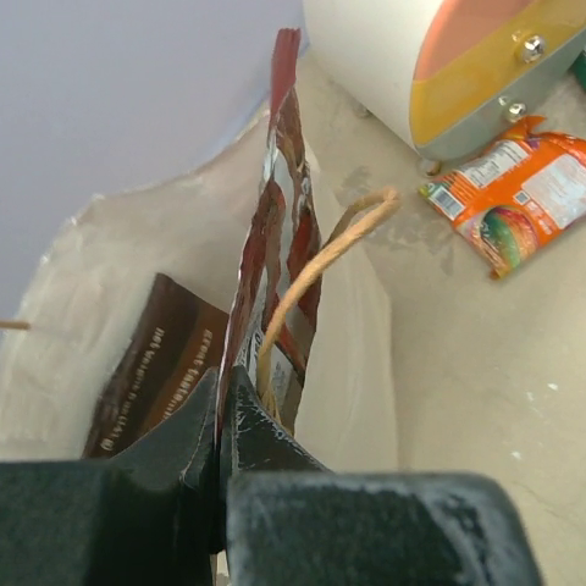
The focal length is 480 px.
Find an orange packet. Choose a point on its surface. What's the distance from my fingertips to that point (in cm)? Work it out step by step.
Where the fingertips would meet: pixel (226, 377), depth ≈ 14.8 cm
Orange packet: pixel (510, 200), depth ≈ 47.1 cm
Forward = object depth - fingertip depth = 47.1 - 14.8 = 32.3 cm
Right of the fingertips ≈ 26.6 cm
Down from the fingertips ≈ -12.1 cm
Total distance = sqrt(forward^2 + right^2 + down^2) = sqrt(32.3^2 + 26.6^2 + (-12.1)^2) = 43.6 cm
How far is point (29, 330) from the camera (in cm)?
30.6
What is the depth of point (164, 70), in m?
0.538
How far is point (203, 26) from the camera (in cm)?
54.9
